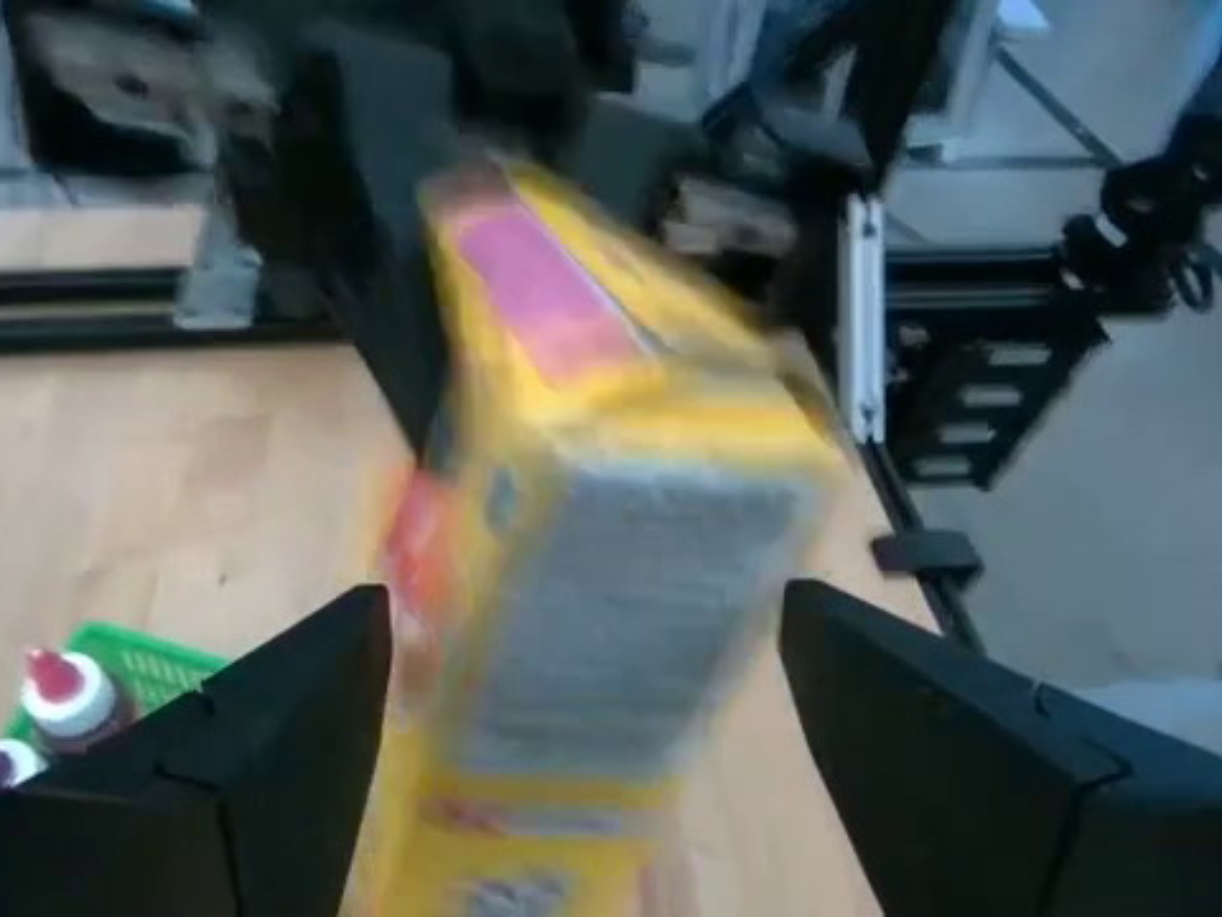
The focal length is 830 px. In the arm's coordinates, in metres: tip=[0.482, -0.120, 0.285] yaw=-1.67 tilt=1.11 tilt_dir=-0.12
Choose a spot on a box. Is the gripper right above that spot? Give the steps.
Box: pixel (581, 510)
Where the gripper would land: (582, 610)
Gap right in the picture ≈ -0.002 m
Gap up in the picture ≈ -0.005 m (measured parallel to the ground, though from here the point appears above the landing spot)
Picture right, in the arm's axes = (cos(yaw), sin(yaw)) = (cos(-1.67), sin(-1.67)) = (-0.099, -0.995)
Picture up, in the arm's axes = (-sin(yaw), cos(yaw)) = (0.995, -0.099)
Move = gap right × picture right + gap up × picture up = -0.002 × (-0.099, -0.995) + (-0.005) × (0.995, -0.099) = (-0.005, 0.002) m
New position = tip + move = (0.482, -0.120) + (-0.005, 0.002) = (0.477, -0.118) m
Distance to move = √((-0.005)² + 0.002²) = 0.005 m
Lined up (within 0.02 m)? 0.005 < 0.02, so yes
